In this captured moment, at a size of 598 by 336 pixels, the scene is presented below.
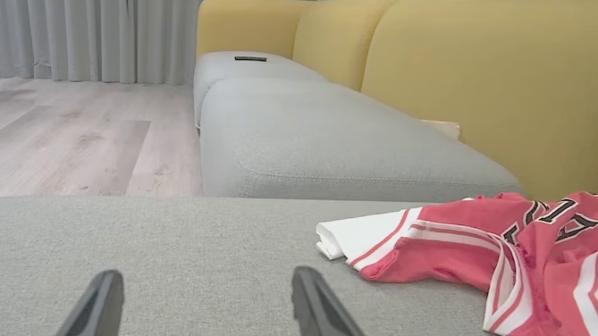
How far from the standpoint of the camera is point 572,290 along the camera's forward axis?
0.33 metres

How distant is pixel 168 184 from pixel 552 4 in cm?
116.6

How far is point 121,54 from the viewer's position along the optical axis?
364.0 centimetres

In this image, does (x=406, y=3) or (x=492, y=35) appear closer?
(x=492, y=35)

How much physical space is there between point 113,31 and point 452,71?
312.1 cm

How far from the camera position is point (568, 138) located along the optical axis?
2.887 ft

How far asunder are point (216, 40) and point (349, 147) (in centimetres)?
233.1

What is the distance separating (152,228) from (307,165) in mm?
417

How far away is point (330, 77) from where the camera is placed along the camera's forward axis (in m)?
2.16

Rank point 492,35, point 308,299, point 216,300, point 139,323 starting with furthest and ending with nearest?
point 492,35 > point 216,300 > point 139,323 > point 308,299

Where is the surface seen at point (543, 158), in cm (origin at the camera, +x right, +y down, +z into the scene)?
(44.8, -1.1, 92.7)

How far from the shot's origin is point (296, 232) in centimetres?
44.1

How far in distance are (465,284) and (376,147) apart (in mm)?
534

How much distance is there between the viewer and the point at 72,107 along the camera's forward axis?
2.59 meters

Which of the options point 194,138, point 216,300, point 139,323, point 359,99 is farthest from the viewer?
point 194,138

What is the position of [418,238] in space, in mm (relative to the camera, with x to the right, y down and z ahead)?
(96, 58, 378)

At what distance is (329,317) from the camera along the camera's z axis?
8.8 cm

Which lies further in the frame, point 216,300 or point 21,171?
point 21,171

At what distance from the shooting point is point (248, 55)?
2297 mm

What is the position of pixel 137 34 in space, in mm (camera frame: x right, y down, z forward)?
(-1337, -1119, 3644)

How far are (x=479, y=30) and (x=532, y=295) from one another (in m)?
0.96

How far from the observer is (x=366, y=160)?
841 mm
